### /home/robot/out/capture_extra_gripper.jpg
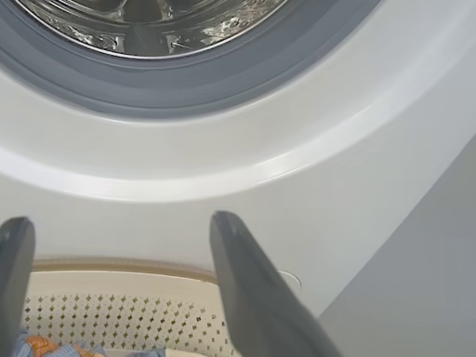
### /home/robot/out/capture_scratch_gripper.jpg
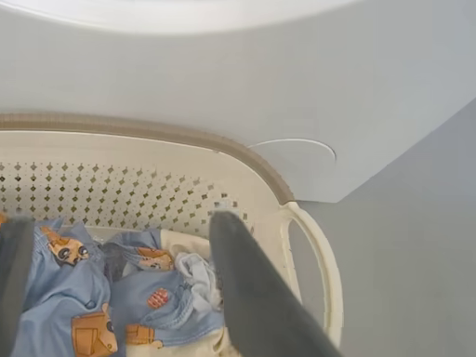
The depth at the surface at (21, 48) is 25.2 cm.
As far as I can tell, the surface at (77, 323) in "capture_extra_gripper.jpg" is 47.0 cm from the camera.
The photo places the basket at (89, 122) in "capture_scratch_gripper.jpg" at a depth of 32.4 cm.
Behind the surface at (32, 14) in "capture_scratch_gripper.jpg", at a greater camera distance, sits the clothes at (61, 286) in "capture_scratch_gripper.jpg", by 5.0 cm.
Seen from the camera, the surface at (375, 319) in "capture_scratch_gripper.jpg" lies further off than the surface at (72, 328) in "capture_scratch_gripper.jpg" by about 19.4 cm.
